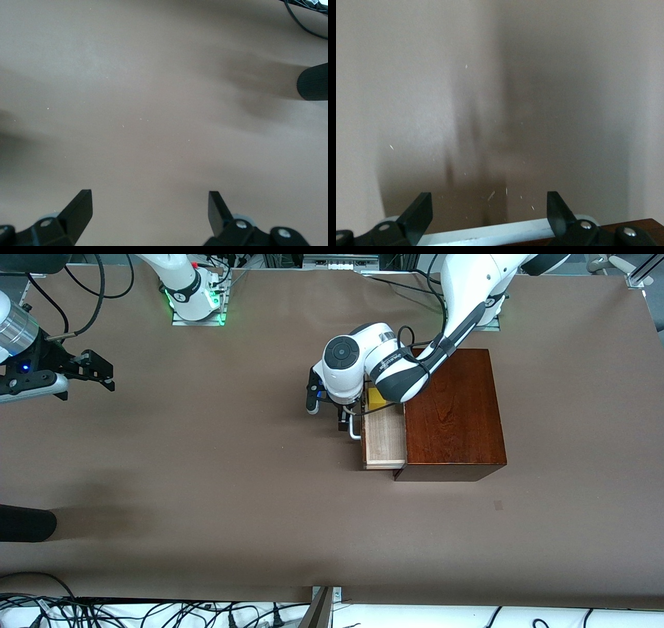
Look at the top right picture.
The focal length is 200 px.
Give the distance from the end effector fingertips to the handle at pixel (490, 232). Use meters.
0.025
